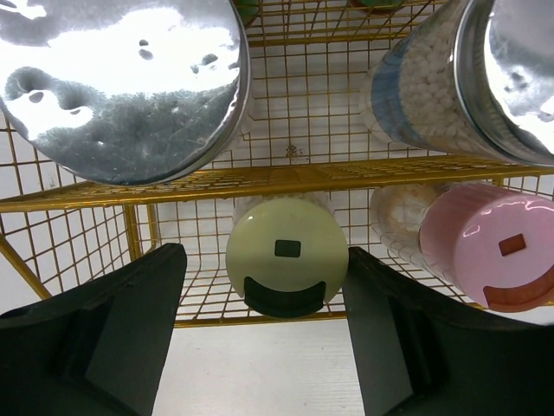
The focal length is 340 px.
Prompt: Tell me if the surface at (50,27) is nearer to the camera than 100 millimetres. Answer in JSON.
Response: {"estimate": true}

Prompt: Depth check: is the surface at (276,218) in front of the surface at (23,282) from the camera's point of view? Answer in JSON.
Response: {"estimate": true}

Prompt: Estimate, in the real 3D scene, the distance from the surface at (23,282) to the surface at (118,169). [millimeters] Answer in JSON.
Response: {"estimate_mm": 280}

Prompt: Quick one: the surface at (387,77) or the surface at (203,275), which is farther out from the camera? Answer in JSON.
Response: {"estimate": "surface at (203,275)"}

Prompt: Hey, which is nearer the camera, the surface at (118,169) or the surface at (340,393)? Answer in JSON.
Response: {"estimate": "surface at (118,169)"}

